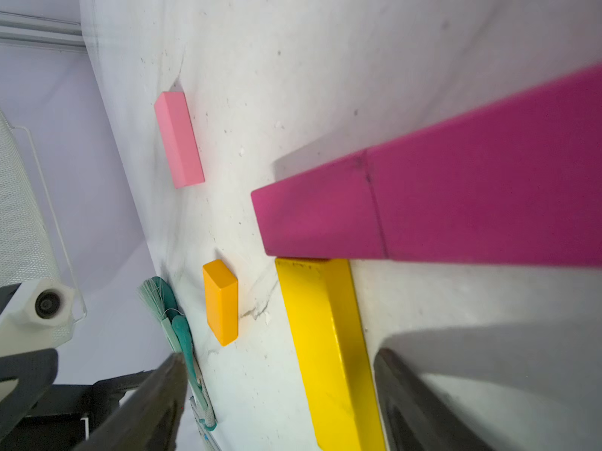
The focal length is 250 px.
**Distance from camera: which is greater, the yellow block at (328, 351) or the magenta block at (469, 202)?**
yellow block

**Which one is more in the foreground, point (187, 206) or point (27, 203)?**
point (187, 206)

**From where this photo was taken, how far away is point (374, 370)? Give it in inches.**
4.0

